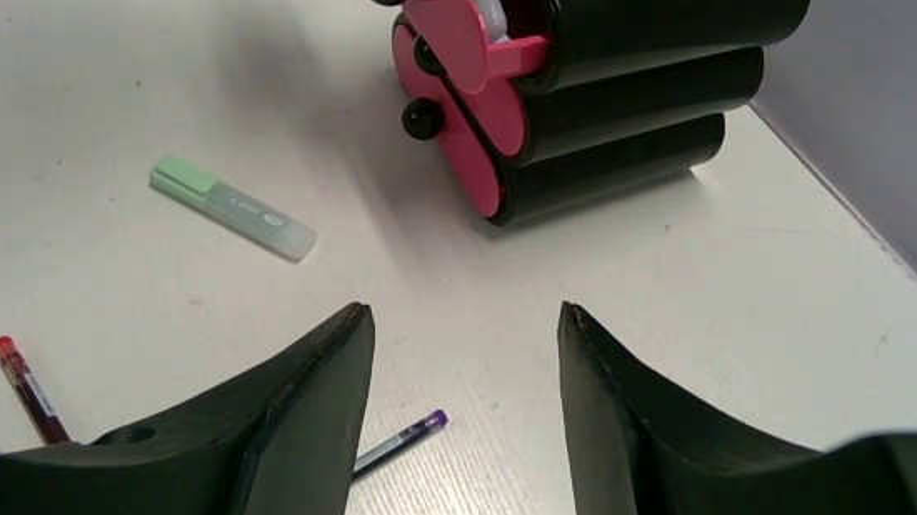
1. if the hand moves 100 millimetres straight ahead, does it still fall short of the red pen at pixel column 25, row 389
no
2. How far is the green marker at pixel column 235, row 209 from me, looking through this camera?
Estimated at 418 millimetres.
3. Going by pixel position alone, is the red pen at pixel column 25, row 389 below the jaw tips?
Yes.
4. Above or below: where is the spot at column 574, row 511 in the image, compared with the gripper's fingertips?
The spot at column 574, row 511 appears below the gripper's fingertips in the image.
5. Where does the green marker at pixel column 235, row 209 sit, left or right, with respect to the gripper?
Left, that's it.
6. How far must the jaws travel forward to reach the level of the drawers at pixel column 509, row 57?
Something like 201 millimetres.
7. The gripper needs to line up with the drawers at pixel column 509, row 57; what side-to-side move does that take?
14 millimetres right.
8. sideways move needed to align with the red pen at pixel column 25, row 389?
Should be 238 millimetres left.
